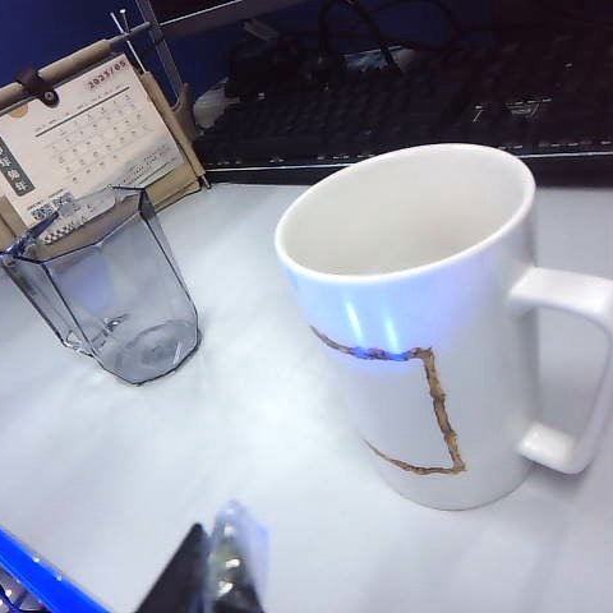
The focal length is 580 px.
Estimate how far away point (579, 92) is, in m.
0.374
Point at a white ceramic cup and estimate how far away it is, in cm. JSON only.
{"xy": [422, 319], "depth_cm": 16.7}
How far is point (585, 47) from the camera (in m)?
0.408
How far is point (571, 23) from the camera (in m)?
0.438
